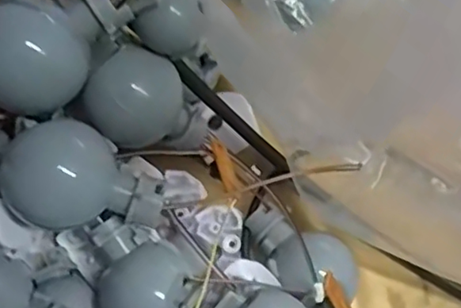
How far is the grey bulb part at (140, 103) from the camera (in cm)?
22.1
